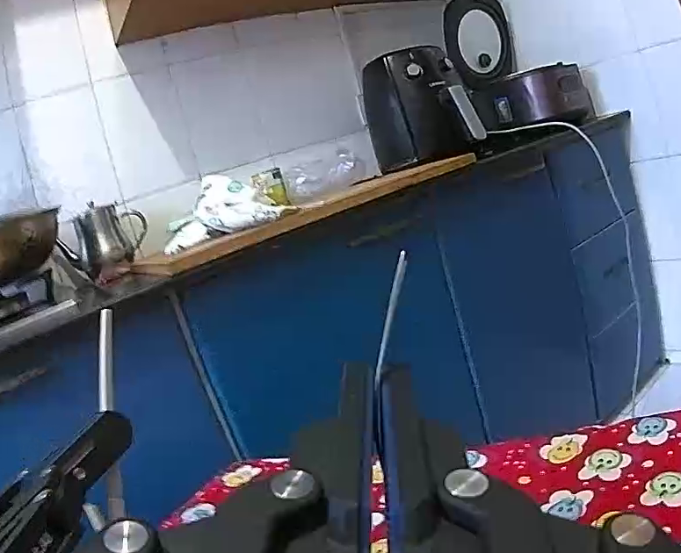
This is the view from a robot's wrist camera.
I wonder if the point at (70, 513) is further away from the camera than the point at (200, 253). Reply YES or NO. NO.
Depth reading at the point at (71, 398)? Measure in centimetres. 65.2 cm.
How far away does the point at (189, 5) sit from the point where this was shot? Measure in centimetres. 105.9 cm.
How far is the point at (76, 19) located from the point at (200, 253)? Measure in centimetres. 80.9 cm.
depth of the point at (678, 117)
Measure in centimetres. 115.0 cm.
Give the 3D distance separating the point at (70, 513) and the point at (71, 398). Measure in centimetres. 57.9 cm.
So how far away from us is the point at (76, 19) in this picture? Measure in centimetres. 107.4 cm.
